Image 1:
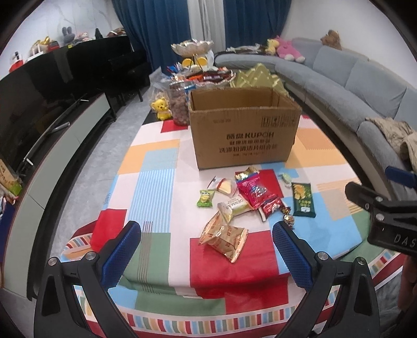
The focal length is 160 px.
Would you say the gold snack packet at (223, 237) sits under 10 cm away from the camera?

No

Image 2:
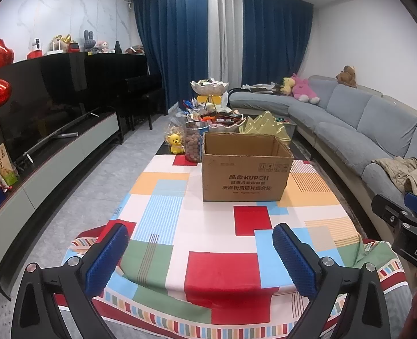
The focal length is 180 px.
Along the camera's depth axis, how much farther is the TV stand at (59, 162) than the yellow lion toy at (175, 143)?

19.0 cm

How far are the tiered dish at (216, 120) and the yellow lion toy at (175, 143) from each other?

20.8 cm

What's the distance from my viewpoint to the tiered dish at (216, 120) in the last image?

75.4 cm

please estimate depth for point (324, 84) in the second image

193.6 cm

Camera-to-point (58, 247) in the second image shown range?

66.7 cm

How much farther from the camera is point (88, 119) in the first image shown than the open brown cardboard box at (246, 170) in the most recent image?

66.3 cm

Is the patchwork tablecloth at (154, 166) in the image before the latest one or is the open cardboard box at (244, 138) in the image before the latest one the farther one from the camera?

The patchwork tablecloth

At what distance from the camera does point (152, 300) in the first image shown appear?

18.8 cm

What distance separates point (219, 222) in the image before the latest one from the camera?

24.9 cm

